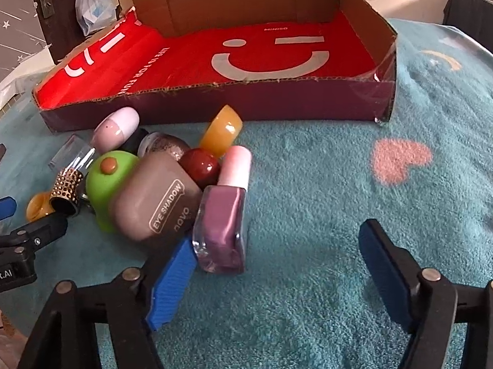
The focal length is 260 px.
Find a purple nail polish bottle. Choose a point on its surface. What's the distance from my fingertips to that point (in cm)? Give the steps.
Where the fingertips would meet: pixel (282, 226), depth ≈ 12.9 cm
Purple nail polish bottle: pixel (219, 232), depth ≈ 10.1 cm
Forward = object depth − fingertip depth = 10.1 − 12.9 = -2.8 cm
Right of the fingertips ≈ -2.6 cm
Down from the fingertips ≈ -0.5 cm
Distance = √(forward² + right² + down²) = √((-2.8)² + (-2.6)² + (-0.5)²) = 3.9 cm
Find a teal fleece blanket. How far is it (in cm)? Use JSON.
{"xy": [472, 179], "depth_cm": 14.3}
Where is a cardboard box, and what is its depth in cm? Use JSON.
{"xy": [261, 29], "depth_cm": 36.4}
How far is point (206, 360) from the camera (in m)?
0.08
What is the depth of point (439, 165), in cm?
15.4
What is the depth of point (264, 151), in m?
0.18
